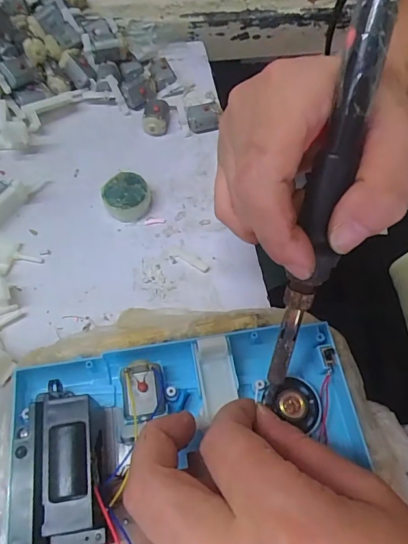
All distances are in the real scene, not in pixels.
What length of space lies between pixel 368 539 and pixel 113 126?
0.323 m

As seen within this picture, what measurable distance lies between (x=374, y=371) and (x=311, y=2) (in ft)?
1.166

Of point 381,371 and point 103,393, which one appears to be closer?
point 103,393

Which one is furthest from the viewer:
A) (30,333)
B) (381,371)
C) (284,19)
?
(284,19)

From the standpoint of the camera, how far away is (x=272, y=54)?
43.1cm

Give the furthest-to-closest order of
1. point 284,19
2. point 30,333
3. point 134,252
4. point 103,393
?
point 284,19 > point 134,252 > point 30,333 > point 103,393

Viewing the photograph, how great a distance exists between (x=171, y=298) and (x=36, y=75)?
21.6 cm

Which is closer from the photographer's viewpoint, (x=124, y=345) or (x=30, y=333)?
(x=124, y=345)

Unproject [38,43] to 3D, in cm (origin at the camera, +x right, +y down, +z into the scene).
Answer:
(-13.6, -18.8, 34.1)

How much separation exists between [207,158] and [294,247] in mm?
191

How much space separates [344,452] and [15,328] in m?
0.201

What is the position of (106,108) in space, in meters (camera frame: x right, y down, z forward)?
(-0.082, -0.137, 0.346)

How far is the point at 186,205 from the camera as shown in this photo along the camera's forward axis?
306 mm

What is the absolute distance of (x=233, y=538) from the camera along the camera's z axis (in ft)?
0.428

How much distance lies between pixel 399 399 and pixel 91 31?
39.8cm

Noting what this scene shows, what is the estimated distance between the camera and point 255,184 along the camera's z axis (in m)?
0.150

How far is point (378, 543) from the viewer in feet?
0.409

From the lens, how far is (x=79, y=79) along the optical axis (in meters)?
0.333

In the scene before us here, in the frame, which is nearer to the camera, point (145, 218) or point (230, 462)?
point (230, 462)

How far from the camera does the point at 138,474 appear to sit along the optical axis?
147mm

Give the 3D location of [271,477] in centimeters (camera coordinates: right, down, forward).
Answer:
(2.2, 6.8, 13.8)

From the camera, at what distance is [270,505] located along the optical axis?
13.1 centimetres

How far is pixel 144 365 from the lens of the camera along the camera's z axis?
20.2 cm
